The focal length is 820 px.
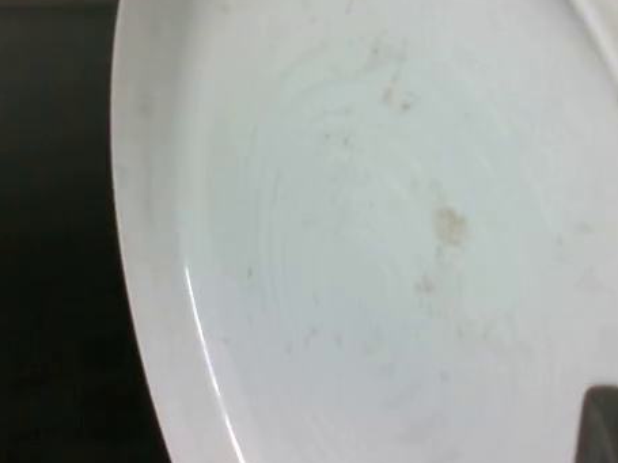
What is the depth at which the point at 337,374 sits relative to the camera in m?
0.225

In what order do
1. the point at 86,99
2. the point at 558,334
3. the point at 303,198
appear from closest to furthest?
the point at 558,334 → the point at 303,198 → the point at 86,99

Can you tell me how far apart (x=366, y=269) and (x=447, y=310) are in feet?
0.101

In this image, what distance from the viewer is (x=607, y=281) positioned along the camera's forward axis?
130 millimetres

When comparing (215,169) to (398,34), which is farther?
(215,169)

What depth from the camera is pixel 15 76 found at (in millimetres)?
558

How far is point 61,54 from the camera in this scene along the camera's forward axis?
1.882 feet

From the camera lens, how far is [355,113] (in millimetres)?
190

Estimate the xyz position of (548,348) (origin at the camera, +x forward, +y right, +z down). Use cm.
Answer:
(14.8, 4.3, 2.1)

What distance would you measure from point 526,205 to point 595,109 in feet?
0.087

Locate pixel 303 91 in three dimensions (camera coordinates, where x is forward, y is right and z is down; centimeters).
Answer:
(20.4, -0.1, -3.5)

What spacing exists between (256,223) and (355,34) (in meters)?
0.076

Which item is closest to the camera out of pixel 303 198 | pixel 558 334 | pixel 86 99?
pixel 558 334

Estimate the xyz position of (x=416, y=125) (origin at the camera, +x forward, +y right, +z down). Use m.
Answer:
(0.173, 0.023, -0.022)

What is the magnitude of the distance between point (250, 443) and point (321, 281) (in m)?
0.072

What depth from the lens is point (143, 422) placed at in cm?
44.9

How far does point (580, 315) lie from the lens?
138 mm

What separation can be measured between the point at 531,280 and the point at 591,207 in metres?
0.023

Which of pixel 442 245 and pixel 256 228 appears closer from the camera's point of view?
pixel 442 245

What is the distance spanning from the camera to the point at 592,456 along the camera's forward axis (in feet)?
0.350

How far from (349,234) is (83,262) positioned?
0.323 meters

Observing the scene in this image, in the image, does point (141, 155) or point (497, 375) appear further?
point (141, 155)

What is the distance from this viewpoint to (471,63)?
0.502 ft
